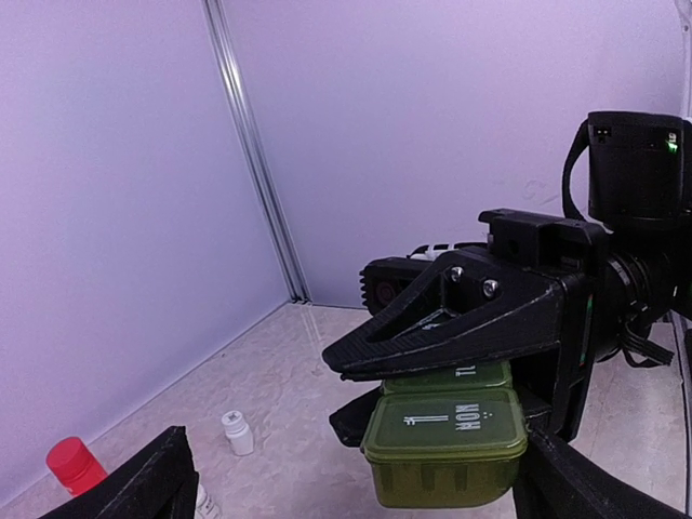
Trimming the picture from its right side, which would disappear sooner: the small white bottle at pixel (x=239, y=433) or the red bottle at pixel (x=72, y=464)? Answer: the small white bottle
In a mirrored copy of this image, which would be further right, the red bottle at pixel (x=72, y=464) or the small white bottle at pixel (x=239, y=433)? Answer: the red bottle
